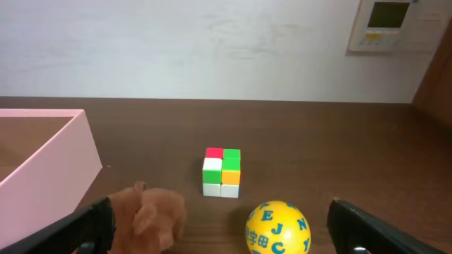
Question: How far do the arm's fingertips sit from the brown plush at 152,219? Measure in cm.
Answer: The fingertips are 14.4 cm from the brown plush at 152,219.

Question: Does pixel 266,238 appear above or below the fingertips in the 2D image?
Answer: Pixel 266,238 appears below the fingertips in the 2D image.

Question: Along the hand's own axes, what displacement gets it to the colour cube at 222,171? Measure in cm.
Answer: In the gripper's own frame, the offset from the fingertips to the colour cube at 222,171 is 0.3 cm left, 10.4 cm down and 17.2 cm forward.

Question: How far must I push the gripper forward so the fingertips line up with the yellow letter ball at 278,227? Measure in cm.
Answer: Looks like 8.2 cm.

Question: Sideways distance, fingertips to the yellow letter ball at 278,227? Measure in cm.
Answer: I'd say 5.0 cm right.

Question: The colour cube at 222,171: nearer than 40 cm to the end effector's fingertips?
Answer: yes

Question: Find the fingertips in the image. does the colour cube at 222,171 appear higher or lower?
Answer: In the image, the colour cube at 222,171 appears higher than the fingertips.

